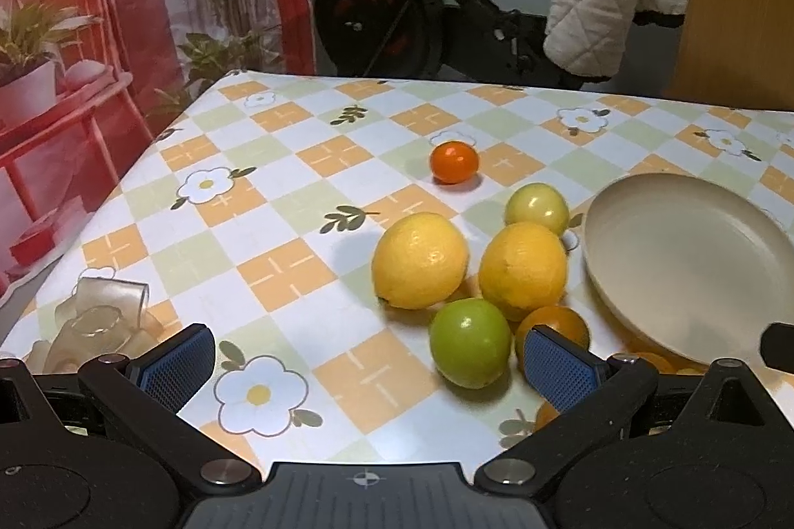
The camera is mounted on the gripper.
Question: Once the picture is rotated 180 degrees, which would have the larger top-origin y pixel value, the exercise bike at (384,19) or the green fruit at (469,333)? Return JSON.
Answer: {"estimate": "the exercise bike"}

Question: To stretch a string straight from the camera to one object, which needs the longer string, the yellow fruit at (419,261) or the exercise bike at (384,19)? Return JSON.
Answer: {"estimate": "the exercise bike"}

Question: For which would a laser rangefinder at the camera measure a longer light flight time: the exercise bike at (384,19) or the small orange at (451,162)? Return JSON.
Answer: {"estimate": "the exercise bike"}

